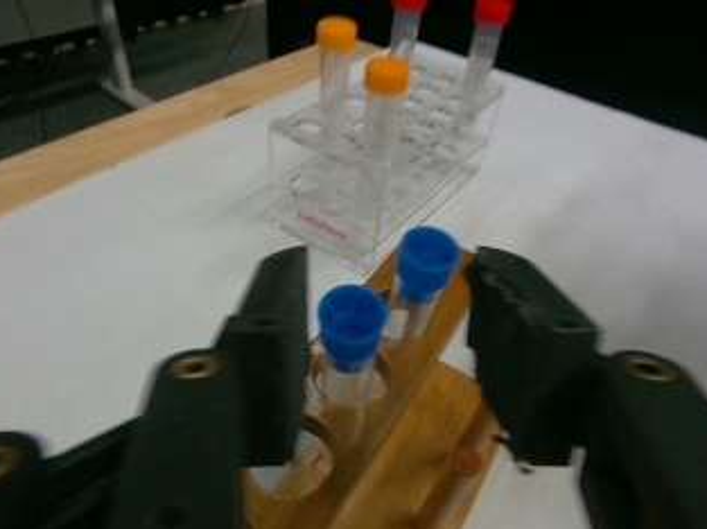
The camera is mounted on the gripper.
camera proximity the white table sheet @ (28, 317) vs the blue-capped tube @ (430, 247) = the blue-capped tube
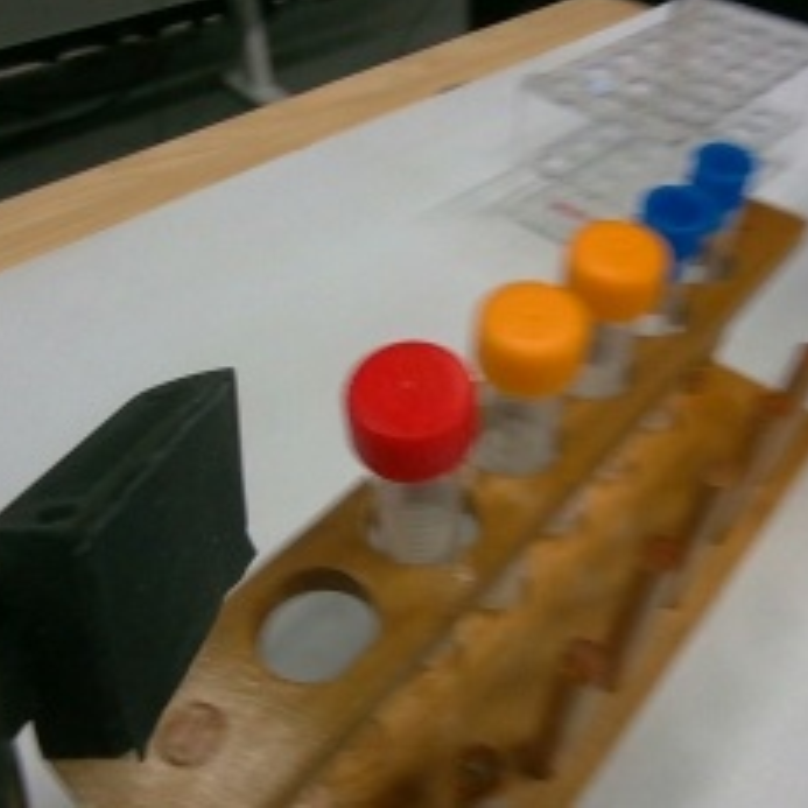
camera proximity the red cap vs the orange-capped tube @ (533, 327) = the red cap
